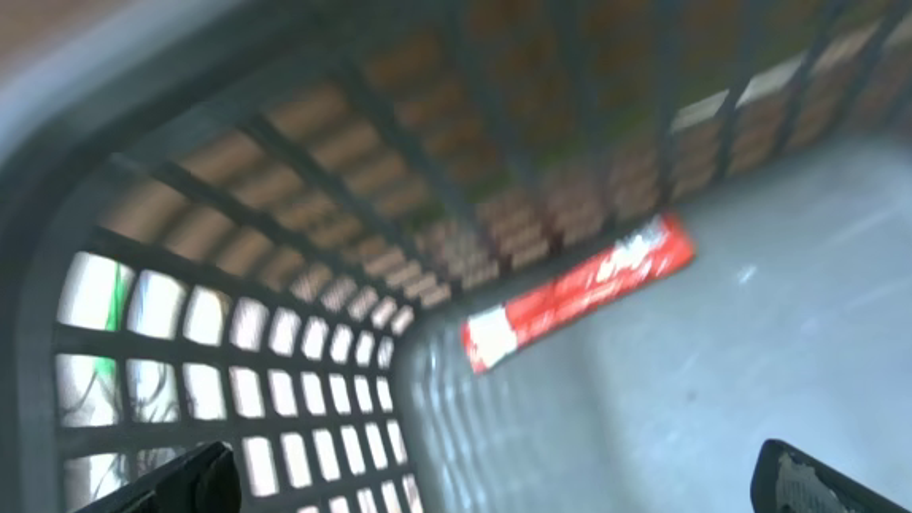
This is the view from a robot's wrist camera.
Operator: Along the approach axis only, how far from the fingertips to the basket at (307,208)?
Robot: 12.4 cm
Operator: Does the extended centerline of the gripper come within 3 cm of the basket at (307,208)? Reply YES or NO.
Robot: NO
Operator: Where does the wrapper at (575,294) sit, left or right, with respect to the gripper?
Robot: right
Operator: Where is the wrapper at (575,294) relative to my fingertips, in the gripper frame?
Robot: 5.1 cm to the right, 7.7 cm down, 22.3 cm forward
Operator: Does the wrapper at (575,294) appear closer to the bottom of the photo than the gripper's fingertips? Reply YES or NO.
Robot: NO
